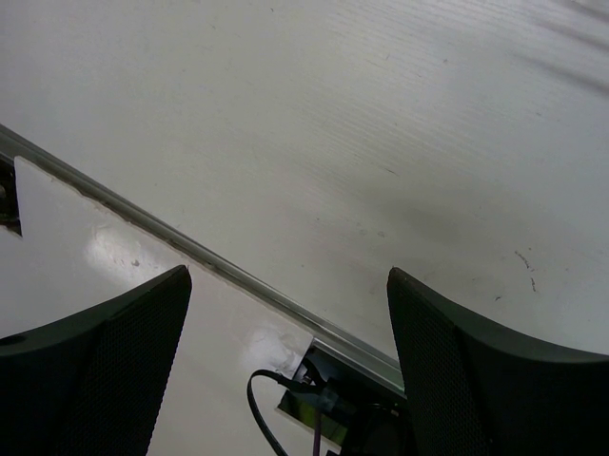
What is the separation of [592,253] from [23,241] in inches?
24.71

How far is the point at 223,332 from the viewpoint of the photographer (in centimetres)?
41.1

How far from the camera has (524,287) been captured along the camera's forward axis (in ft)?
0.89

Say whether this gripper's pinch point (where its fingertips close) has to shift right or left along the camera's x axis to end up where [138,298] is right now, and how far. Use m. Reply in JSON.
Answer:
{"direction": "left", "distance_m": 0.041}

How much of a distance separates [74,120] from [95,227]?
120 mm

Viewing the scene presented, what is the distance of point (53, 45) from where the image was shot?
0.36 metres

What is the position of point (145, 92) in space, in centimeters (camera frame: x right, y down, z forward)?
(-14.5, -12.8, 33.6)

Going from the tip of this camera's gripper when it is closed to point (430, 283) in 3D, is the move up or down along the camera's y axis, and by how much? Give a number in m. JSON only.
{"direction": "down", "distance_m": 0.024}

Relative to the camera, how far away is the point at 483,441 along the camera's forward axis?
7.4 centimetres

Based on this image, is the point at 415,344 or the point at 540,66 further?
the point at 540,66

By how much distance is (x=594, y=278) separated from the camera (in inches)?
9.89

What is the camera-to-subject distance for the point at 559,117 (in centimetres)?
22.5

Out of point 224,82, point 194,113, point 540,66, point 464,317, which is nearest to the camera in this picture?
point 464,317

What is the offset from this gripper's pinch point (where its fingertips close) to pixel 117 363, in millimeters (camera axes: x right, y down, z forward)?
(-40, 16, -58)

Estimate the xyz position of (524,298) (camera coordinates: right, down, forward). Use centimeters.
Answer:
(16.3, 4.8, 27.4)

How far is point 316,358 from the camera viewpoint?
14.83 inches

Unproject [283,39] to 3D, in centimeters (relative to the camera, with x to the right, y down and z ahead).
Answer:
(-1.6, -14.2, 27.1)

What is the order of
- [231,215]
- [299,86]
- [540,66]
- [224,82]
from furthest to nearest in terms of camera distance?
[231,215] > [224,82] > [299,86] > [540,66]

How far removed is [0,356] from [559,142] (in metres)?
0.28

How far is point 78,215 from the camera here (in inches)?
17.03

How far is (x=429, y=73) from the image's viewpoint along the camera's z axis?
9.58 inches

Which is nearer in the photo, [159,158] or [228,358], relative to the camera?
[159,158]

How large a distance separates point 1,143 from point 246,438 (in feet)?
1.55

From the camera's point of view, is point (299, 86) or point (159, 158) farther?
point (159, 158)

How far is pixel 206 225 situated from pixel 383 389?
0.23m

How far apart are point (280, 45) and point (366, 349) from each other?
0.888 feet

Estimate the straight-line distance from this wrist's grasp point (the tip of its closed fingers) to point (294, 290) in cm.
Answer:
21.0
